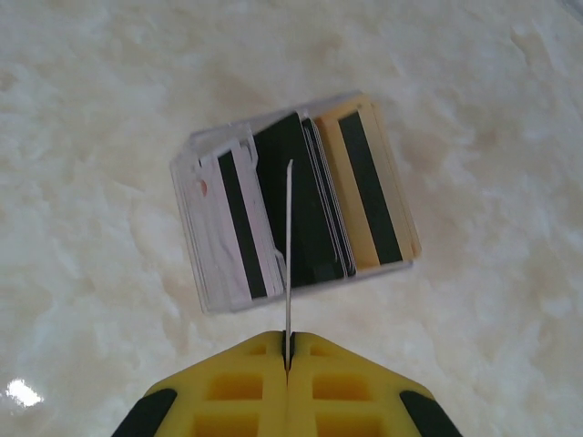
Prompt: What's the distance between point column 418, row 399 and point column 424, row 86 in cm?
Response: Roughly 27.4 cm

Prompt: 43 cm: is point column 358, row 287 farther than that from the camera?
Response: Nope

Prompt: Who is nearer to the camera, point column 424, row 86 or point column 103, row 161?
Response: Point column 103, row 161

Prompt: From this vantage point, how far off is point column 418, row 399 in cm?
Response: Roughly 6.0 cm

Prompt: Tell me the distance from the viewpoint to point column 481, row 167. I need it in cm.
Response: Roughly 27.7 cm

Prompt: Depth reading at point column 138, row 147 in cm?
Response: Roughly 24.1 cm

